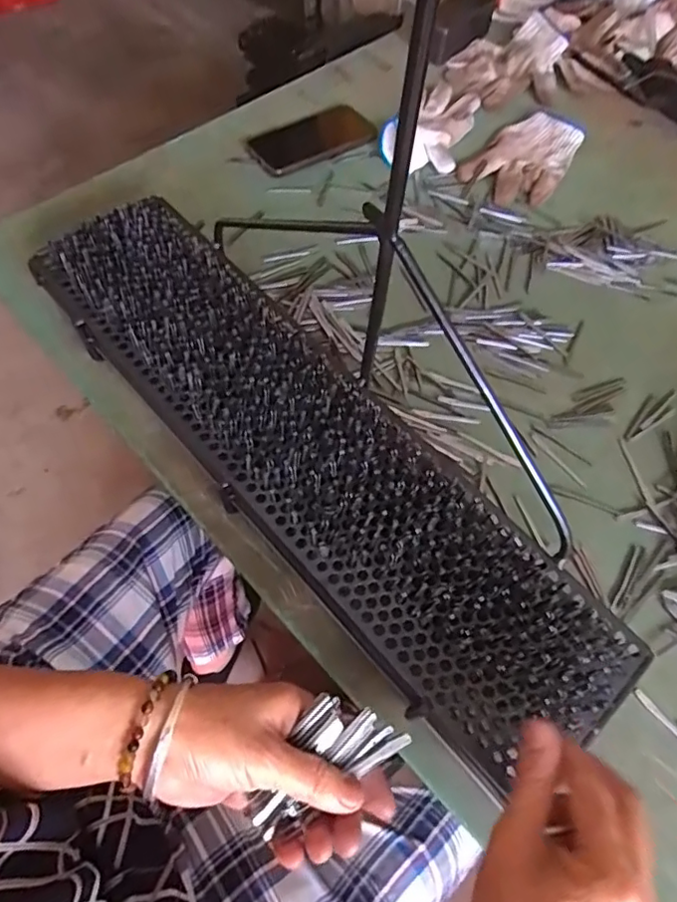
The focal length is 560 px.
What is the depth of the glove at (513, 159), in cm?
72.3
